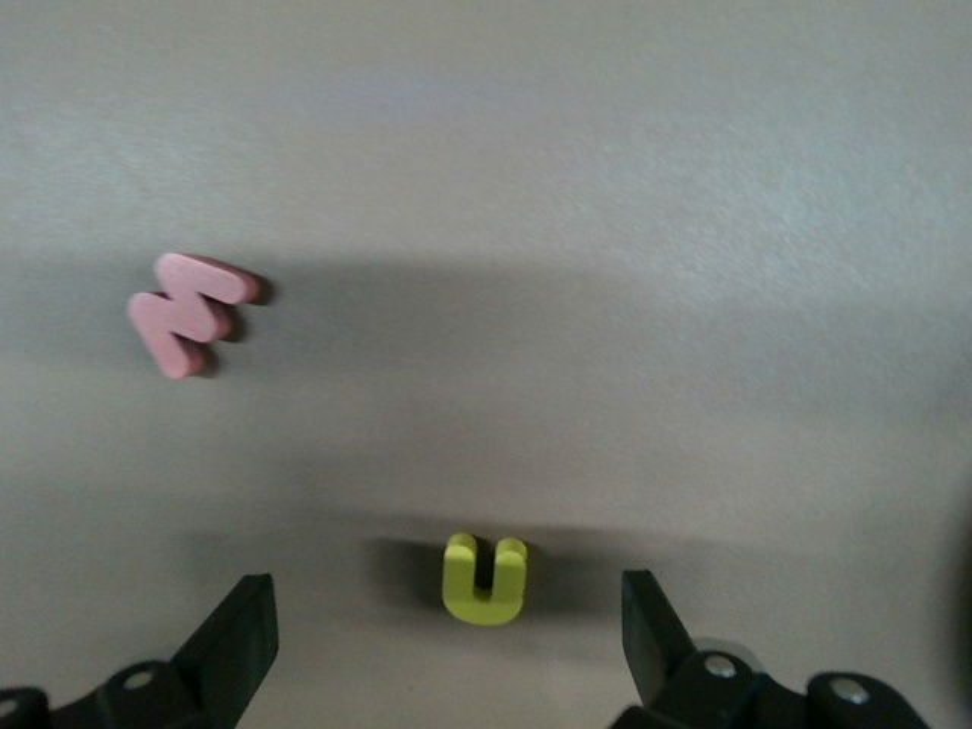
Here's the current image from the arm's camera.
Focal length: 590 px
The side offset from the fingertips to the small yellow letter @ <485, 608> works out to 0.010 meters right.
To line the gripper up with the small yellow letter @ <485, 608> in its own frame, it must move 0.009 meters down.
